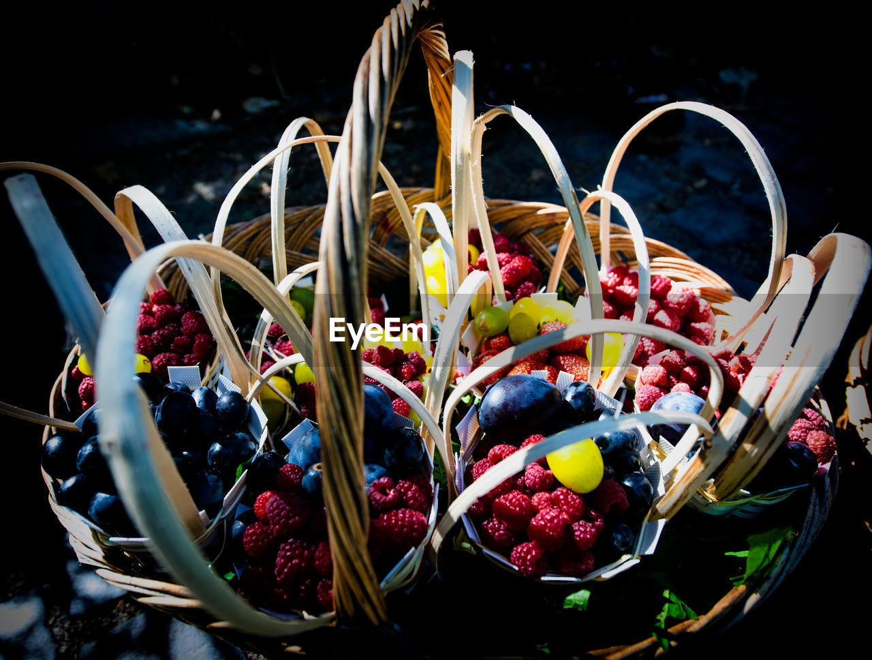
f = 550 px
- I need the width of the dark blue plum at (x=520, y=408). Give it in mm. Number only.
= 36
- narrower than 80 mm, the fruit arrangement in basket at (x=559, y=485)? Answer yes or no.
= no
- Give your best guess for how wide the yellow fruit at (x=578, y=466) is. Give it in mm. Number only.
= 26
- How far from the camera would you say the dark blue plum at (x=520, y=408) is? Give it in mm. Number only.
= 303
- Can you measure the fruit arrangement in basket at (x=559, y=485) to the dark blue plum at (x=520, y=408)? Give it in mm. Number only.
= 45
